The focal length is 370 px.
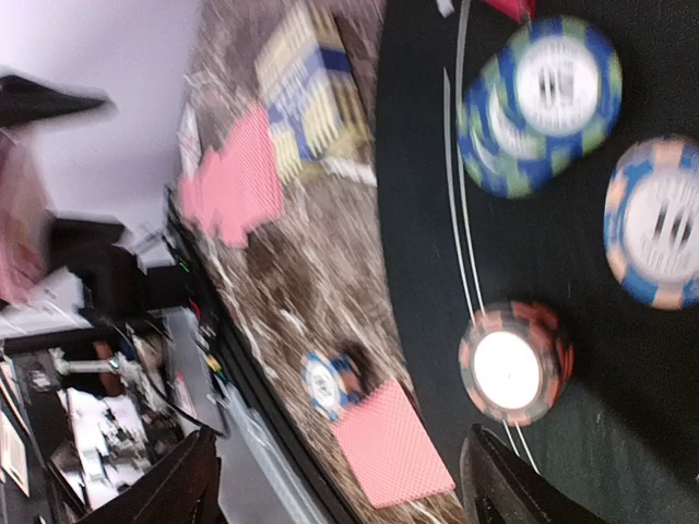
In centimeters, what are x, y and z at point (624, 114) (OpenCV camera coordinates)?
(8.6, -4.5, 8.4)

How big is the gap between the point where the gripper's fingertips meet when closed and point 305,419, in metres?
0.192

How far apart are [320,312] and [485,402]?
0.131 m

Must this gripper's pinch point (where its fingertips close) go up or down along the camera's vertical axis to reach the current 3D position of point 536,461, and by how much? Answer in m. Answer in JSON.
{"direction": "down", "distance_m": 0.026}

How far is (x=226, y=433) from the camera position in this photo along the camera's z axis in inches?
17.31

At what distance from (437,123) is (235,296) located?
27.0cm

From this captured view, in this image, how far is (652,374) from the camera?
0.276 feet

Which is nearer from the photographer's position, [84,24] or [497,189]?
[497,189]

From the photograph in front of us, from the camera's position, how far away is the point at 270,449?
1.088 ft

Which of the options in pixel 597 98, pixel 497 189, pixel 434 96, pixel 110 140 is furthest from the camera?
pixel 110 140

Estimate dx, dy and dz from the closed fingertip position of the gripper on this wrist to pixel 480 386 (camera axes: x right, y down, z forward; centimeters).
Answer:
(5.1, -0.7, 3.1)

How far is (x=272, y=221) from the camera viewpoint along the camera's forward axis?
273mm

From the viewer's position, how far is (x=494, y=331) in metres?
0.118

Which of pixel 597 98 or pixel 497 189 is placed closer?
pixel 597 98

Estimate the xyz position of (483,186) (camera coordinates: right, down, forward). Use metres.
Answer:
(0.053, -0.028, 0.131)

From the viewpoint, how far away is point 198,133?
1.357 ft

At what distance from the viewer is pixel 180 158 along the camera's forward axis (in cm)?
48.5

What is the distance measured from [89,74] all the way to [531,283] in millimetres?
575

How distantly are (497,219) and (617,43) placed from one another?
0.077 metres

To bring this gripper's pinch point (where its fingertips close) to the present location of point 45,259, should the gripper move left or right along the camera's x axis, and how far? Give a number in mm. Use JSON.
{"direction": "left", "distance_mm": 127}

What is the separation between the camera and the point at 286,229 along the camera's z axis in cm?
25.7

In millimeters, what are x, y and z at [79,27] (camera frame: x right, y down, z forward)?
(-352, -317, 350)

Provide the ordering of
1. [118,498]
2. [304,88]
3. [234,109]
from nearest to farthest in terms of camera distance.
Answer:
[118,498] → [304,88] → [234,109]

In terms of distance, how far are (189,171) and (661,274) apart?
1.572 feet

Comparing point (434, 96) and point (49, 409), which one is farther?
point (49, 409)

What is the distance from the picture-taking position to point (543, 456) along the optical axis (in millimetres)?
116

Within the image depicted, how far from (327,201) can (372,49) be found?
90 mm
